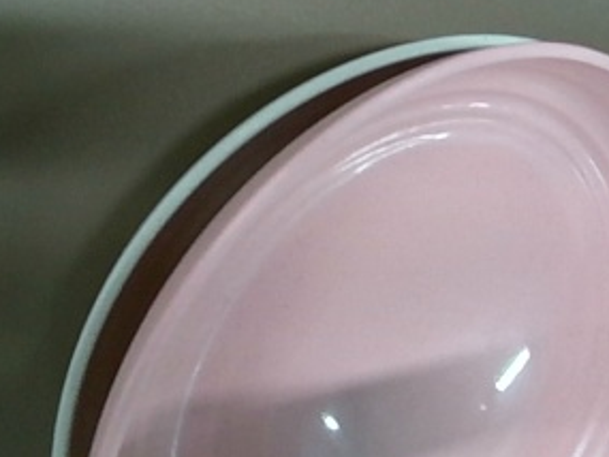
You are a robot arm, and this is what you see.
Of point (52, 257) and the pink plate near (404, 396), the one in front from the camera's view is point (52, 257).
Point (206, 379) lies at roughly 19.0 cm from the camera.
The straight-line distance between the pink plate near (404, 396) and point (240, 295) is 5.8 cm.
